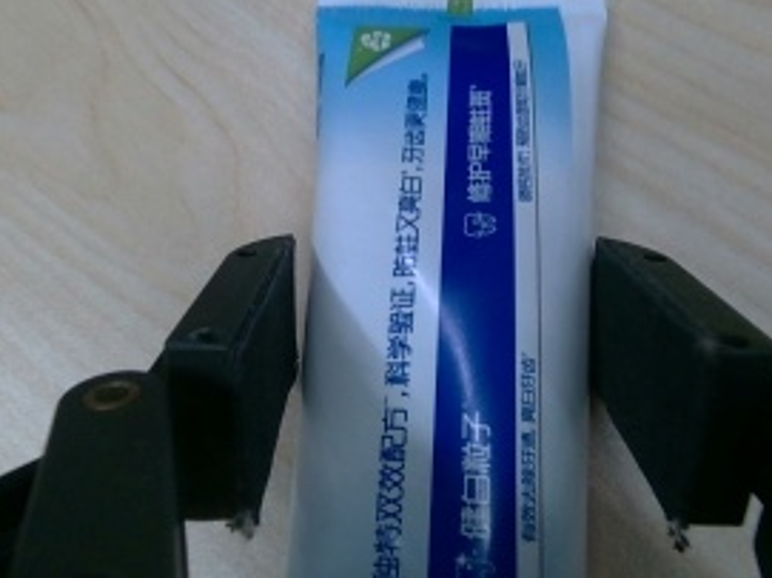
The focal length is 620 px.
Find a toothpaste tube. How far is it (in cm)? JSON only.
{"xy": [442, 454], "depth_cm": 9.2}
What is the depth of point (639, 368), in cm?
7.9
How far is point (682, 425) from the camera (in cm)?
7.1
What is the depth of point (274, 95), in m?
0.13
